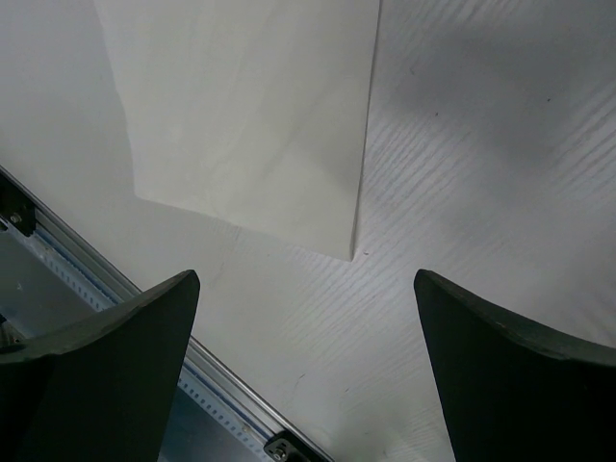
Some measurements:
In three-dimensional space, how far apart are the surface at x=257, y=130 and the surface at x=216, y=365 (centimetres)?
about 30.3 centimetres
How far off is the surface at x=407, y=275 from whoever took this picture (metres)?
about 0.243 metres
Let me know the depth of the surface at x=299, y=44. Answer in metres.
about 0.201 metres
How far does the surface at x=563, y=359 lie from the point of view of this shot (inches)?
about 2.6 inches
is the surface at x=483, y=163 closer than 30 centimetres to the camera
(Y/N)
Y
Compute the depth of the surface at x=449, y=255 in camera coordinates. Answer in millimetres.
about 221 millimetres
